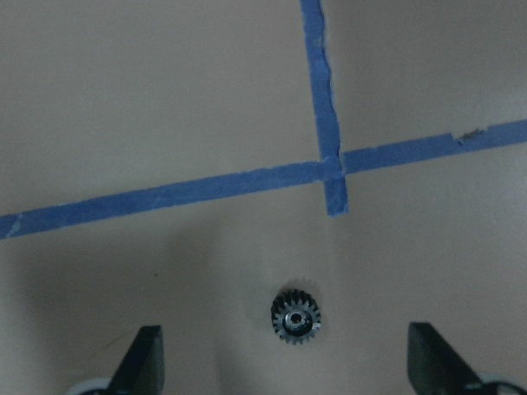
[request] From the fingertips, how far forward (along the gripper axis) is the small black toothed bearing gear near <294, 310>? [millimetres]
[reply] 21 millimetres.
